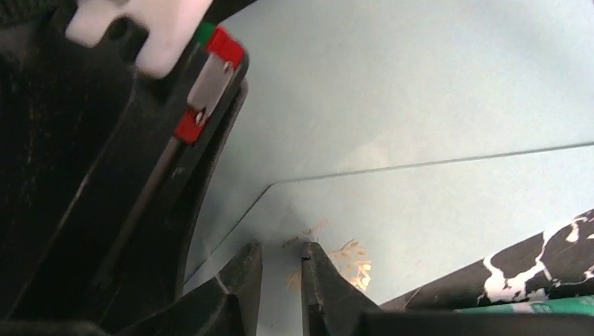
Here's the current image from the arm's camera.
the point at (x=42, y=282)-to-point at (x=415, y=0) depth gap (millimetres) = 66
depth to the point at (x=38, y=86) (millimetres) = 71
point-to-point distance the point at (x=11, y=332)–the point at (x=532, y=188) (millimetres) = 151
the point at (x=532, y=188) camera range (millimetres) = 144
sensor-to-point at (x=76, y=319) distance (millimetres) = 74
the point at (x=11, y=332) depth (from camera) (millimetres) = 32
